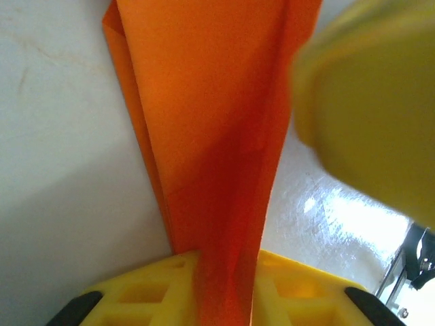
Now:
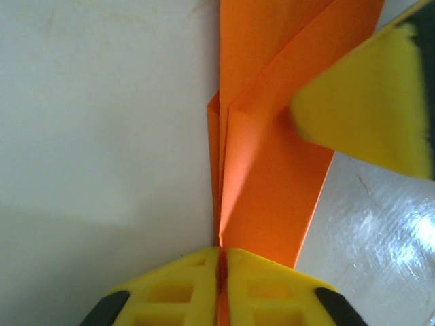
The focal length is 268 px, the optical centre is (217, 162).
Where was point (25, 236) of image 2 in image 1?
out of view
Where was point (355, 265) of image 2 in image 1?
hidden
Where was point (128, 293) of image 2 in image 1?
on the gripper
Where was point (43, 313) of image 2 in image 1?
out of view
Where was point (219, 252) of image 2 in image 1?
on the gripper
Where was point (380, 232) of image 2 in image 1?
[334, 246]
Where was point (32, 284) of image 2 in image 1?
out of view
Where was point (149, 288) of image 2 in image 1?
on the gripper
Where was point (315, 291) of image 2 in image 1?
on the gripper
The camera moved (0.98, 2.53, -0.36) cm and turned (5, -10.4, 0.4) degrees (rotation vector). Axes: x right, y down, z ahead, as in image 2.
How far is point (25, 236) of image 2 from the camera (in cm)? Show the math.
In image 1: out of view, so can't triangulate
Estimated depth ≈ 6.9 cm
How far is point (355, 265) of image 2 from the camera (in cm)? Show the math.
In image 1: hidden, so can't triangulate
Estimated depth ≈ 13.5 cm
